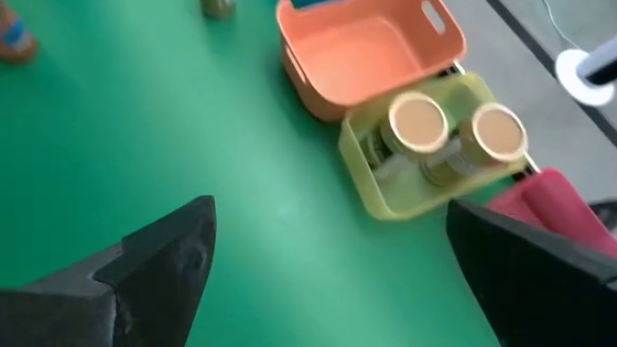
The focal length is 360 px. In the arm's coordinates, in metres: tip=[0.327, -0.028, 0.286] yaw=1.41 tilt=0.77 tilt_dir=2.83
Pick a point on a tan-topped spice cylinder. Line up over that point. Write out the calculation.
Tan-topped spice cylinder: at (487, 143)
Where the gripper would land: (274, 272)
Offset right in the image ≈ 0.195 m
Offset up in the image ≈ 0.113 m
Image right, in the arm's axes = (cos(yaw), sin(yaw)) = (cos(1.41), sin(1.41)) = (0.160, 0.987)
Image up, in the arm's axes = (-sin(yaw), cos(yaw)) = (-0.987, 0.160)
Move = offset right × image right + offset up × image up = 0.195 × (0.160, 0.987) + 0.113 × (-0.987, 0.160) = (-0.080, 0.211) m
Goal = tip + move = (0.327, -0.028) + (-0.080, 0.211) = (0.247, 0.183) m
Distance to move = √((-0.080)² + 0.211²) = 0.226 m
Lined up before moving (within 0.02 m)? 0.226 ≥ 0.02, so no
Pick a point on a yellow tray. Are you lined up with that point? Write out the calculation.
Yellow tray: at (401, 197)
Where the gripper would land: (274, 272)
Offset right in the image ≈ 0.147 m
Offset up in the image ≈ 0.085 m
Image right, in the arm's axes = (cos(yaw), sin(yaw)) = (cos(1.41), sin(1.41)) = (0.160, 0.987)
Image up, in the arm's axes = (-sin(yaw), cos(yaw)) = (-0.987, 0.160)
Move = offset right × image right + offset up × image up = 0.147 × (0.160, 0.987) + 0.085 × (-0.987, 0.160) = (-0.060, 0.159) m
Goal = tip + move = (0.327, -0.028) + (-0.060, 0.159) = (0.267, 0.131) m
Distance to move = √((-0.060)² + 0.159²) = 0.170 m
Lined up (within 0.02 m)? 0.170 ≥ 0.02, so no
